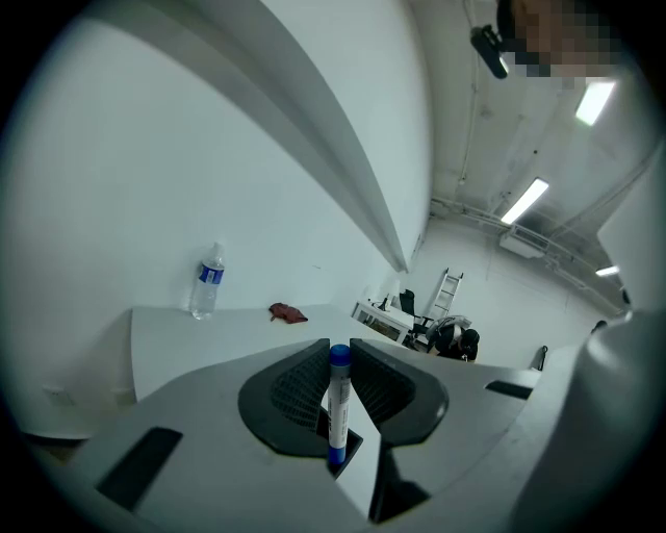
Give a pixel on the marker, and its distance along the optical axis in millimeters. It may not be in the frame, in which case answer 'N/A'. [337, 401], 98mm
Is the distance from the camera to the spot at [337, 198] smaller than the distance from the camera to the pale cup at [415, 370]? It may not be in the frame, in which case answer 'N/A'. N/A
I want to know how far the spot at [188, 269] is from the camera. 324mm
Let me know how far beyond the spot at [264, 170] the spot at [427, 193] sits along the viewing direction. 1687mm
